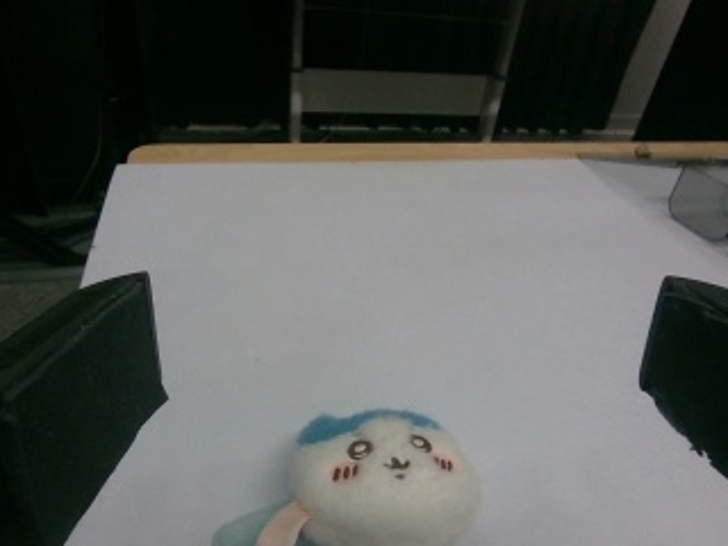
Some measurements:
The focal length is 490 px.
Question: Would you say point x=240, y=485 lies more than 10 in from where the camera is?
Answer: No

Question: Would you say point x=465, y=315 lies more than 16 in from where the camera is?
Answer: No

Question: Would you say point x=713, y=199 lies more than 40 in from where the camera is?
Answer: No

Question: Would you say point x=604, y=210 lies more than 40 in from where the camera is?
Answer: No

